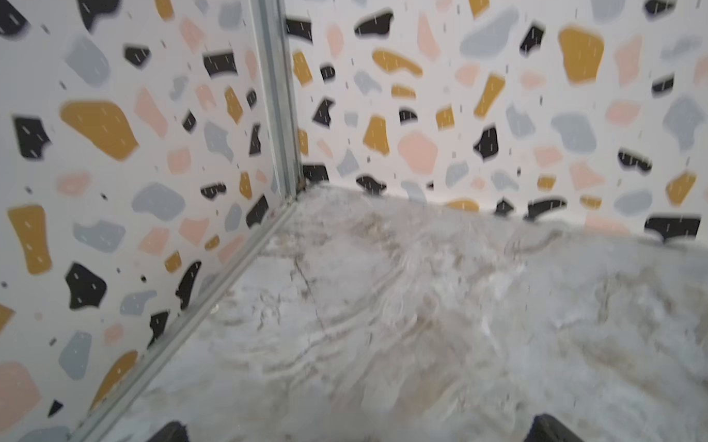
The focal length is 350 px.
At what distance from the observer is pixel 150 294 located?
34.2cm

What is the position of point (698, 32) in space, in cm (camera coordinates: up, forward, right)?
(17.4, 34.7, 34.0)

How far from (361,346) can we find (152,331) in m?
0.217

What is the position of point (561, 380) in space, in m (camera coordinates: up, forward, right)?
(-0.120, 0.272, 0.167)

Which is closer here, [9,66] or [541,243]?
[9,66]

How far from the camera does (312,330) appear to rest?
0.314 m

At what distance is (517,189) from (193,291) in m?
0.428

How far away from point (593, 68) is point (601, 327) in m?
0.263

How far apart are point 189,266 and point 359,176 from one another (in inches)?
10.56

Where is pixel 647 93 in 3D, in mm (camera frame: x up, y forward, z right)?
(130, 383, 322)

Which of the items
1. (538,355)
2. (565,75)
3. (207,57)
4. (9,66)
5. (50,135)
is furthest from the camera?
(565,75)

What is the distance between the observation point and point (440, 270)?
1.202ft

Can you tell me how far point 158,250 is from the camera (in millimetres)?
344

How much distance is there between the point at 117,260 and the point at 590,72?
51.2 centimetres

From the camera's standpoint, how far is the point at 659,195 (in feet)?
1.391

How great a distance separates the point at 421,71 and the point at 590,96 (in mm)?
194

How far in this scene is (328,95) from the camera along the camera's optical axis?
1.609ft

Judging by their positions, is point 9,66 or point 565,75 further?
point 565,75

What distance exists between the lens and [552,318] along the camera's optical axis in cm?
31.9

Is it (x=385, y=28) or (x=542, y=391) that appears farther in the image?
(x=385, y=28)

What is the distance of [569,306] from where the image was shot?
12.96 inches

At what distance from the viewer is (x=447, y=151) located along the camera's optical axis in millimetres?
480

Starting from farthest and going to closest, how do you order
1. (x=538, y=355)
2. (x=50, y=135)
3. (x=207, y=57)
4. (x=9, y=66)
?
(x=207, y=57) → (x=538, y=355) → (x=50, y=135) → (x=9, y=66)
